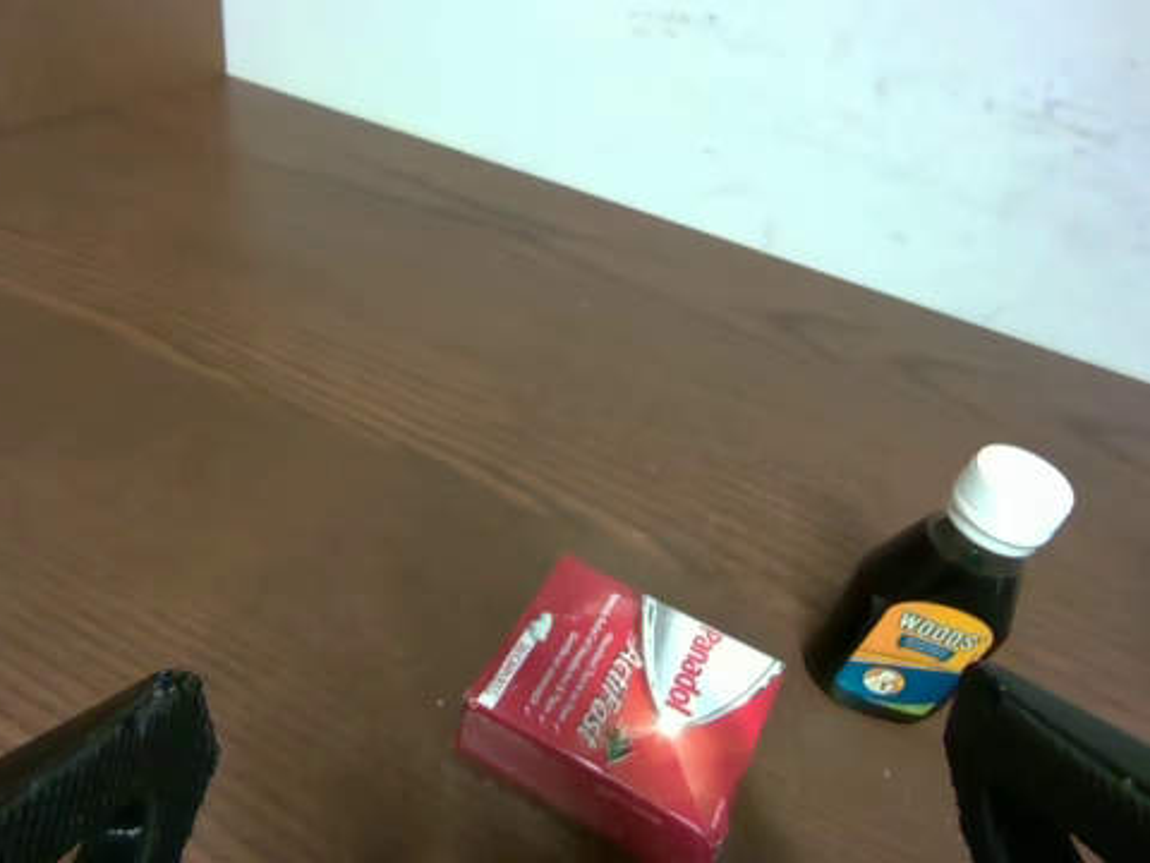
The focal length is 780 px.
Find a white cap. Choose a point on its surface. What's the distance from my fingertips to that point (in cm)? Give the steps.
Where the fingertips would meet: pixel (554, 709), depth ≈ 9.5 cm
White cap: pixel (1012, 502), depth ≈ 23.1 cm
Ahead = object depth − fingertip depth = 23.1 − 9.5 = 13.6 cm
Right of the fingertips ≈ 13.5 cm
Down from the fingertips ≈ -1.3 cm
Straight-line distance = √(ahead² + right² + down²) = √(13.6² + 13.5² + (-1.3)²) = 19.2 cm
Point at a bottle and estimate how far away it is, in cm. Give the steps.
Position in the image: (921, 619)
Edges: (895, 537), (1002, 639)
Size in the image = √((1002 − 895)² + (639 − 537)²) = 148 px
Physical size ≈ 4.7 cm
Distance from the camera = focal length × physical size ÷ size in the image = 780 × 4.7 ÷ 148 = 24.8 cm
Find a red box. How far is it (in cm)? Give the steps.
Position in the image: (616, 703)
Edges: (499, 653), (741, 775)
Size in the image = √((741 − 499)² + (775 − 653)²) = 271 px
Physical size ≈ 8.2 cm
Distance from the camera = focal length × physical size ÷ size in the image = 780 × 8.2 ÷ 271 = 23.6 cm
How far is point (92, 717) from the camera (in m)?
0.08
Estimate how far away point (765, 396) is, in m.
0.45
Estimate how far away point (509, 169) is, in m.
0.64
